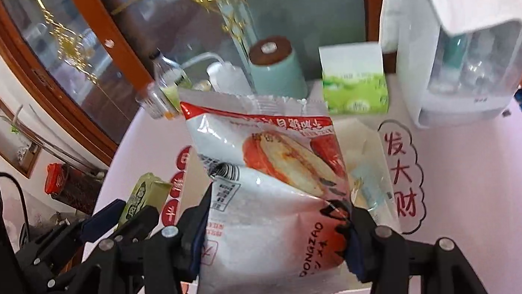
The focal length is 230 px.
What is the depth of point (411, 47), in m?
0.313
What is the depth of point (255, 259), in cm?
7.7
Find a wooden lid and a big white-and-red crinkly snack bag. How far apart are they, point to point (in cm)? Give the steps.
Wooden lid: pixel (269, 51), depth ≈ 41.3 cm
Big white-and-red crinkly snack bag: pixel (277, 226), depth ≈ 8.5 cm
Offset in the image plane ≈ 18.2 cm
Depth offset = 41.3 − 8.5 = 32.8 cm
Total distance = √(offset in the image plane² + depth offset²) = √(18.2² + 32.8²) = 37.5 cm
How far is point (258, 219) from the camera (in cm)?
8.6
